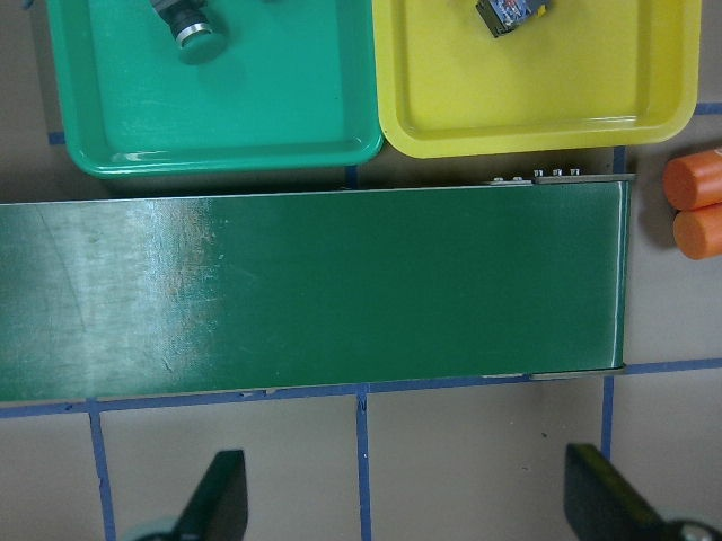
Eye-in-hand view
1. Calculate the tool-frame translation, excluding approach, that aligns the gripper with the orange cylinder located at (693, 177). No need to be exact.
right by 26 centimeters; up by 10 centimeters
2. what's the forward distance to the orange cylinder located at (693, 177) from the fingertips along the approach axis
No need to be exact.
about 29 centimeters
